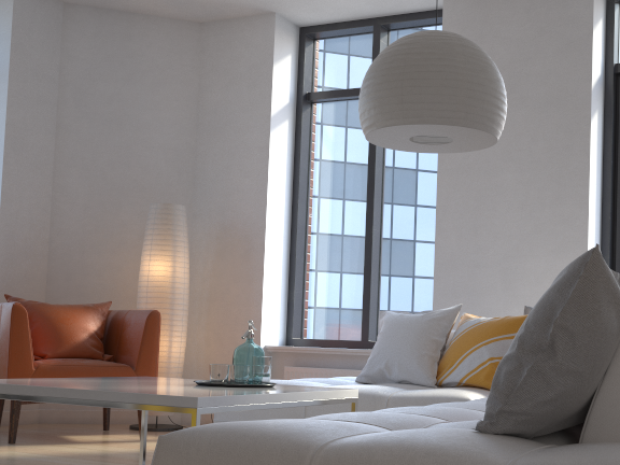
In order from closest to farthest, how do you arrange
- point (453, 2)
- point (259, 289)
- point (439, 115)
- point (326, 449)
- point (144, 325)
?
point (326, 449) → point (439, 115) → point (144, 325) → point (453, 2) → point (259, 289)

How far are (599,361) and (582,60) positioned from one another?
4109 mm

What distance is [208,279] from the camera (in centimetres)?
702

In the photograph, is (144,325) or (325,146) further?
(325,146)

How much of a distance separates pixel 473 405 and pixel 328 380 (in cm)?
178

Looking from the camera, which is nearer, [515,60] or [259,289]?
[515,60]

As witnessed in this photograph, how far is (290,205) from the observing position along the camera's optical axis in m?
7.12

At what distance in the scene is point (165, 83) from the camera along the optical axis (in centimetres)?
722

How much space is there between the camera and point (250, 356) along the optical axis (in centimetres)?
382

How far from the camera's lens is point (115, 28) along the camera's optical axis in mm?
7159

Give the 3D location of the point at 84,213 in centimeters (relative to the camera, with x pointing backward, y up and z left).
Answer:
(-696, 13, 160)

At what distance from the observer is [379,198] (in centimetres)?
689

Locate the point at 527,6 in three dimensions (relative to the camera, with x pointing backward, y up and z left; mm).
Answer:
(-6053, 1428, -1382)

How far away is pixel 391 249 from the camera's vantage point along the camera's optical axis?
683 centimetres

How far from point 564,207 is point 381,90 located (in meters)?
2.49

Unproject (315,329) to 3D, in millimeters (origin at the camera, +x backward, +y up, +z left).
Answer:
(-7057, -722, -45)

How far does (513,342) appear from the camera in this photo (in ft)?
7.10

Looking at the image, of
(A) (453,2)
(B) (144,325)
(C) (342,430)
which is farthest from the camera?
(A) (453,2)

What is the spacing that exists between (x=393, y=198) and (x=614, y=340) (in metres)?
4.80

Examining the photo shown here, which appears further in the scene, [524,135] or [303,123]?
[303,123]

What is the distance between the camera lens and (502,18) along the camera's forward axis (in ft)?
20.1

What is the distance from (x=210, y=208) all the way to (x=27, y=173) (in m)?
1.28

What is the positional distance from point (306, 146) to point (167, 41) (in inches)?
50.5
